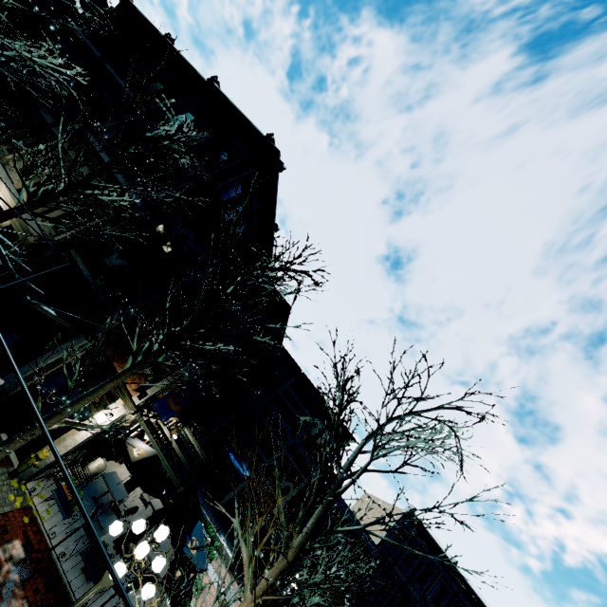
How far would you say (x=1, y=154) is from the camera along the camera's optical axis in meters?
13.7

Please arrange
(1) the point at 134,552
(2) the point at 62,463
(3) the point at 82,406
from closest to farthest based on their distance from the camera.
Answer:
(2) the point at 62,463 → (1) the point at 134,552 → (3) the point at 82,406

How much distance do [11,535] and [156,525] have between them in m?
7.51

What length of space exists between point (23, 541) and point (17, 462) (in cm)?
241

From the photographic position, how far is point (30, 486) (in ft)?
29.9

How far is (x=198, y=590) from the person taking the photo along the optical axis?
6.52 m

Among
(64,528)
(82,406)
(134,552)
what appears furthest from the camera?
(64,528)

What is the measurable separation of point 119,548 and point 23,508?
290cm

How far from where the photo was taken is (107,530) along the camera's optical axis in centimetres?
1112

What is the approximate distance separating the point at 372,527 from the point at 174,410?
1215 inches

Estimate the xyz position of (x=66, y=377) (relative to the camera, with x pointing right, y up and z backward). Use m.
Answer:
(-5.86, -1.82, -7.52)

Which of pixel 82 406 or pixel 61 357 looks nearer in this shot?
pixel 82 406

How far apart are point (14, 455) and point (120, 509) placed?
545 centimetres

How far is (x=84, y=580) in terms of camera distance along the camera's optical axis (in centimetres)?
877

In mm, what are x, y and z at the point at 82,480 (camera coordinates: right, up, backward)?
(-7525, -6010, -10312)

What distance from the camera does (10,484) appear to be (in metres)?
8.51

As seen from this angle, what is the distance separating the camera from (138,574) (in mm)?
5371

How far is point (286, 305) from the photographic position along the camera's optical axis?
12047mm

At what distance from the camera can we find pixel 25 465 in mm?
8742

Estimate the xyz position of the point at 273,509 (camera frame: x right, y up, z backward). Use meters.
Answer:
(-2.30, -15.86, -23.33)

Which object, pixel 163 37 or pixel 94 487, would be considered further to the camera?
pixel 163 37

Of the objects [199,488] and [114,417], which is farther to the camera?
[199,488]

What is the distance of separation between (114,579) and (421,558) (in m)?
34.0
